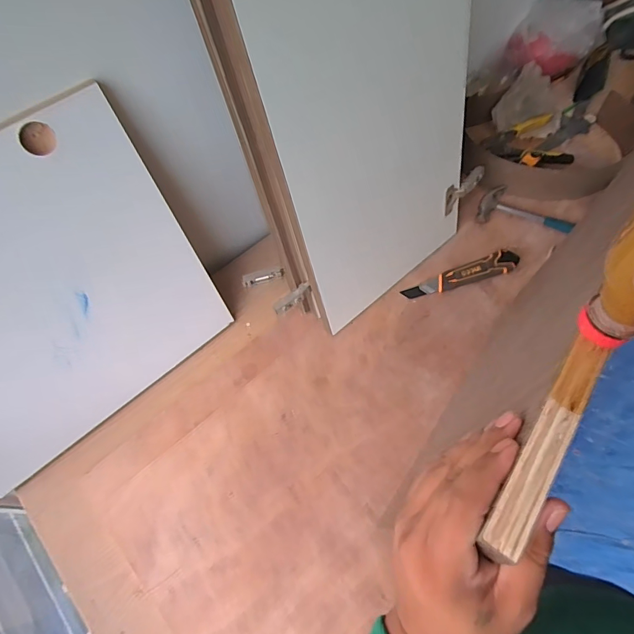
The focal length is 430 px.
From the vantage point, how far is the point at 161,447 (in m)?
0.686

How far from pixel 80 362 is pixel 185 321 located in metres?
0.168

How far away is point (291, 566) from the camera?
61.3 cm

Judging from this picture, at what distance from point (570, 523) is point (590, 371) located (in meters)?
1.221

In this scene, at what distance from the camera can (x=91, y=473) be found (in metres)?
0.665

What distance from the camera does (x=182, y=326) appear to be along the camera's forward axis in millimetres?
727

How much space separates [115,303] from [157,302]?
67mm

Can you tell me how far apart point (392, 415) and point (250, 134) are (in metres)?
0.477

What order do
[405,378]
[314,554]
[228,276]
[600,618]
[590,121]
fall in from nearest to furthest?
[600,618]
[314,554]
[405,378]
[228,276]
[590,121]

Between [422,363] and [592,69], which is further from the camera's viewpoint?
[592,69]

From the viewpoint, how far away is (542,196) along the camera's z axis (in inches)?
34.48

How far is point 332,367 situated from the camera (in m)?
0.743

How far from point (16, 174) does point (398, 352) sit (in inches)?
23.81

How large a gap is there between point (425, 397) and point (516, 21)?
939mm

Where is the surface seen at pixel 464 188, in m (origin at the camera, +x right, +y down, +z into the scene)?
(0.273, -0.238, 0.787)

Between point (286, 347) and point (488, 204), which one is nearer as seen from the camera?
point (286, 347)

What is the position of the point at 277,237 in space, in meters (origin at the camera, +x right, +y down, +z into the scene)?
(-0.059, -0.120, 0.639)

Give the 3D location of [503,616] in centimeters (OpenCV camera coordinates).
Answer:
(10.0, 16.0, 22.8)

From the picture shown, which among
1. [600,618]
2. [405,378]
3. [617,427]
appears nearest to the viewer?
[600,618]

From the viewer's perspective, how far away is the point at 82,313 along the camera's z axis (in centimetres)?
59.0

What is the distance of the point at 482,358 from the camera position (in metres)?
0.736

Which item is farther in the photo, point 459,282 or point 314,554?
point 459,282

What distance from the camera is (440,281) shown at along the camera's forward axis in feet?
2.644
